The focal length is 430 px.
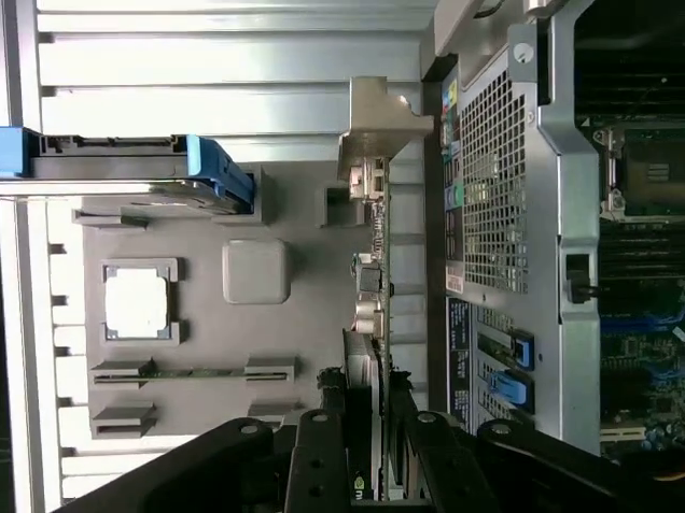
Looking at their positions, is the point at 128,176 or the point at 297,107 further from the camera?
the point at 297,107

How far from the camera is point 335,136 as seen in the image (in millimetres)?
330

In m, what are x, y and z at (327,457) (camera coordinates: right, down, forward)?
(-0.003, 0.042, 0.086)

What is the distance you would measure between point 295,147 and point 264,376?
174mm

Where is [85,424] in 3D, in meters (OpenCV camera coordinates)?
(-0.201, 0.132, 0.326)

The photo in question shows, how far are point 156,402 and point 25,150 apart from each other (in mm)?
218

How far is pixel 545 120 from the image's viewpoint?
0.593ft

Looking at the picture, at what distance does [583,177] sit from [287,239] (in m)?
0.211

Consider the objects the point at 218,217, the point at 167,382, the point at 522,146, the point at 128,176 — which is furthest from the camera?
the point at 167,382

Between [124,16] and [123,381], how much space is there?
27.4cm

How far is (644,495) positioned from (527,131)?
6.12 inches

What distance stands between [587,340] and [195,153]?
0.172m

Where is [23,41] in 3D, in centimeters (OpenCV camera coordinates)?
(-24.2, -16.3, 32.0)

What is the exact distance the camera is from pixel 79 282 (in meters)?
0.323

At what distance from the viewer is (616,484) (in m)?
0.078

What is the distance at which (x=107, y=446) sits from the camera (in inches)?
12.91

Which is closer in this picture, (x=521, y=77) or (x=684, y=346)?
(x=521, y=77)

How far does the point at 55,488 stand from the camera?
0.327 metres

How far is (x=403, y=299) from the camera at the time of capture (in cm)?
33.5

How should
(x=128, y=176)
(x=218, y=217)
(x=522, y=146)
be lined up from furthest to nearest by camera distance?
(x=218, y=217) > (x=522, y=146) > (x=128, y=176)

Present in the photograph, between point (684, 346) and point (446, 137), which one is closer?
point (446, 137)

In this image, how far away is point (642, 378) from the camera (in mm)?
326

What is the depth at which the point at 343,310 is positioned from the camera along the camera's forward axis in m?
0.328
